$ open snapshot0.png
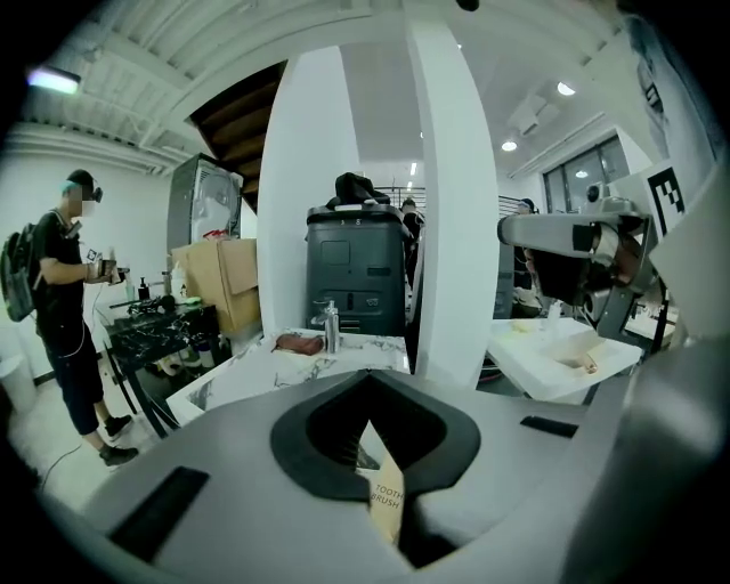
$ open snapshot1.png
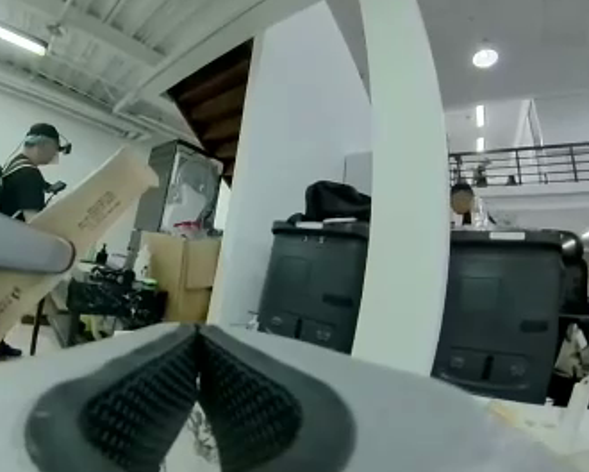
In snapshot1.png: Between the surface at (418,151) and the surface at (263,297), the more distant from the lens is the surface at (263,297).
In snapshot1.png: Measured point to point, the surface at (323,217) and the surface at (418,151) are 0.62 m apart.
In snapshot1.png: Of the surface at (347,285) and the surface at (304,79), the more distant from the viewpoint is the surface at (304,79).
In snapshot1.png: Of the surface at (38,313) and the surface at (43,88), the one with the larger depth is the surface at (43,88).
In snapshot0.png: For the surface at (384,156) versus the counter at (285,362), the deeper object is the surface at (384,156).
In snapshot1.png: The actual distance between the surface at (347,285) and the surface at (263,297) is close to 0.47 m.
